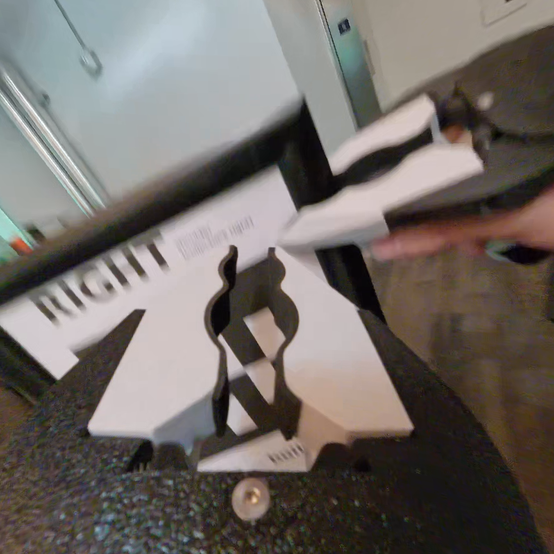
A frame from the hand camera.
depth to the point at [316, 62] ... 227.3 centimetres
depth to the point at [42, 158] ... 289.8 centimetres
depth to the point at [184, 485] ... 5.0 centimetres
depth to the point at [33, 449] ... 5.6 centimetres
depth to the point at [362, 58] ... 345.8 centimetres
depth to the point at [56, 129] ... 276.5 centimetres
